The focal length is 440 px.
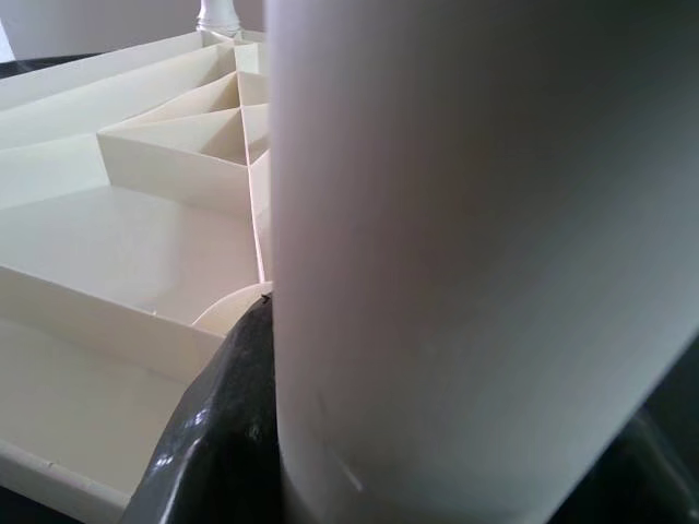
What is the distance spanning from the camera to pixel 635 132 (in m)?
0.041

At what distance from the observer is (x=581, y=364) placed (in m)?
0.054

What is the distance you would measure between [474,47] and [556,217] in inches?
0.73

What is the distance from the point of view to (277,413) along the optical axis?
0.060 m

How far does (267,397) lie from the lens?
0.060 m

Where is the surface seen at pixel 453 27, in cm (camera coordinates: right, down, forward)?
(0.9, -2.1, 4.0)

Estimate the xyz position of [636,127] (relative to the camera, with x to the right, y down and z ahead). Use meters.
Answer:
(0.027, -0.012, 0.041)

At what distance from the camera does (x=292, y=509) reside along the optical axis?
0.062m

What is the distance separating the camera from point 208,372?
65 mm

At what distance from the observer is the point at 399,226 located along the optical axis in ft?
0.156

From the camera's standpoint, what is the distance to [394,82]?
0.043 meters

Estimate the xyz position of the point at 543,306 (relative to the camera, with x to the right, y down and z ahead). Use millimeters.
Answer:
(22, 6, 49)

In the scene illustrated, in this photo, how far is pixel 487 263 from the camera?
47 mm

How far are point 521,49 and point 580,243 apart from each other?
0.020 m

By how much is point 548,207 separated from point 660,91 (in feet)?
0.044

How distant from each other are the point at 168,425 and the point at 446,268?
0.044m
